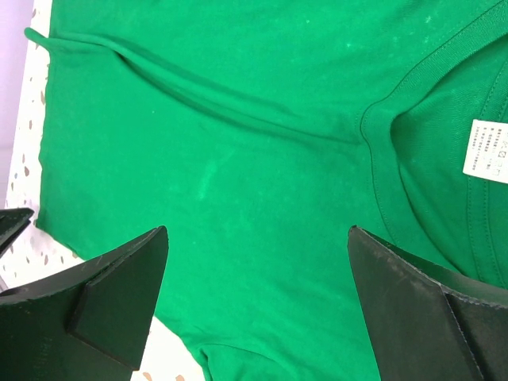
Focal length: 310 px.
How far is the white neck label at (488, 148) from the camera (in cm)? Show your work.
Physical size ≈ 3.1 cm
Edges: (485, 178), (492, 122)
Size in pixels = √((492 - 485)² + (178 - 122)²) = 56 px
Distance from the camera = focal length × physical size / size in pixels = 310 × 3.1 / 56 = 17.2 cm
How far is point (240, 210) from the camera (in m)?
0.28
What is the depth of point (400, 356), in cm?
9.5
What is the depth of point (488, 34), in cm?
17.1
